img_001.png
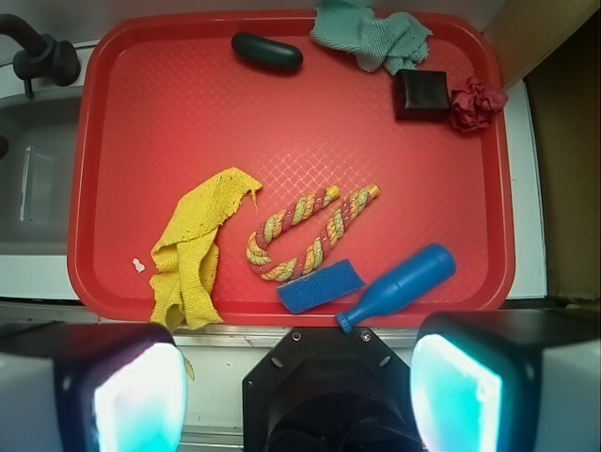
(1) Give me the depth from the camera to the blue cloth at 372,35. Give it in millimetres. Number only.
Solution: 294
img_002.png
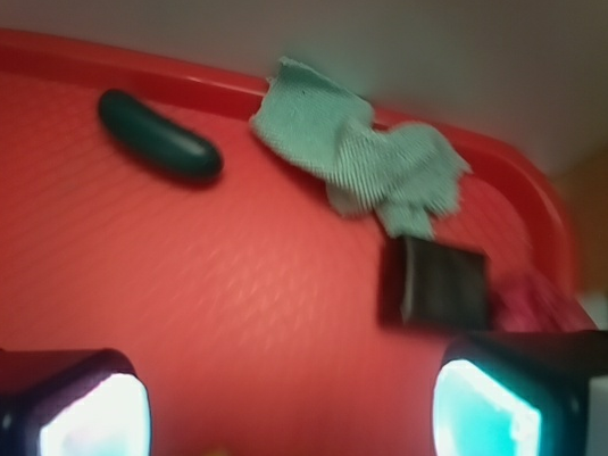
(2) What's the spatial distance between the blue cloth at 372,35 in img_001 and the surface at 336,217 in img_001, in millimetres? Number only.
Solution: 182
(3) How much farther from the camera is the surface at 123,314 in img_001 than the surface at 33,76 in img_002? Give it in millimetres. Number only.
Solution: 88
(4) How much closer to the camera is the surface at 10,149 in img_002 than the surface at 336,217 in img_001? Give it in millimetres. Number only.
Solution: 109
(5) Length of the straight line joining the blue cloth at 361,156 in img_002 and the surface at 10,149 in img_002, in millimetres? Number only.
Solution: 192
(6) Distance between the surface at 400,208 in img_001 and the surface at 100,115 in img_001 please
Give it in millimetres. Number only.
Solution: 325
